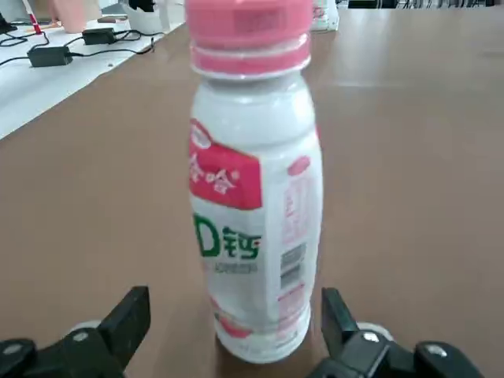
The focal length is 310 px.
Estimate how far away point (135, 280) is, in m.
0.250
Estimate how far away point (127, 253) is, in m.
0.273
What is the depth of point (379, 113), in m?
0.464
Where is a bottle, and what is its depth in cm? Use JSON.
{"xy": [256, 159], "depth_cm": 10.4}
